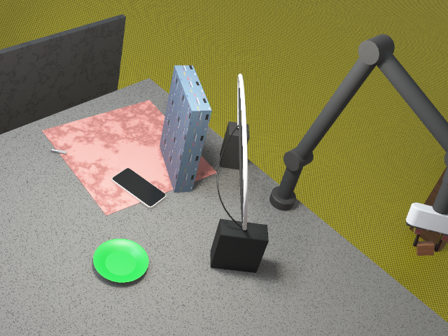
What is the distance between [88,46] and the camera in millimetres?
2233

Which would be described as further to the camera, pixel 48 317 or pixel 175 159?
pixel 175 159

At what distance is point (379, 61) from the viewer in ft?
4.957

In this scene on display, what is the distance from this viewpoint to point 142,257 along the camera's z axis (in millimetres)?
1695

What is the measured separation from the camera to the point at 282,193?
1.922 meters

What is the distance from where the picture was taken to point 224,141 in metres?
2.015

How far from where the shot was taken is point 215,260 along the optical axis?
5.606 ft

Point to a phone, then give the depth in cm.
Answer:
(138, 187), 188.0 cm

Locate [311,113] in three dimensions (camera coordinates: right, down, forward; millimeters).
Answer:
(507, -316, 3743)

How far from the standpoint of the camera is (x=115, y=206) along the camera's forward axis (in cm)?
181.9

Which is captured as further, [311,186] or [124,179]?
[311,186]

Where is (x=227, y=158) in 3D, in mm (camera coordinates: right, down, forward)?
(10, -29, 2006)

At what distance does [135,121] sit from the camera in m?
2.107

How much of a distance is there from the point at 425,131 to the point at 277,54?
3.426ft

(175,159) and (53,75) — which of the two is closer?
(175,159)

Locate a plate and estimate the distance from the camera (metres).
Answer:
(120, 260), 1.684 metres

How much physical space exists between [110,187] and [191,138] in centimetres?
29.4

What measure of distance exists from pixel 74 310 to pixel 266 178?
0.761m

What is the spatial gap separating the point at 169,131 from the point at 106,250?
0.424 metres
